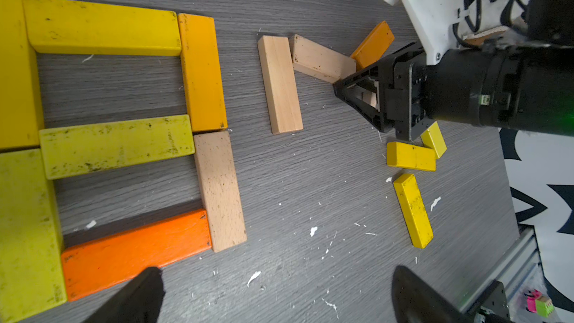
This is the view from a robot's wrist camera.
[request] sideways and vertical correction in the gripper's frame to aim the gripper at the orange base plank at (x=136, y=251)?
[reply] Left: 92 mm, then down: 45 mm.
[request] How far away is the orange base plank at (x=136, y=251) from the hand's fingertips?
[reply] 116 mm.
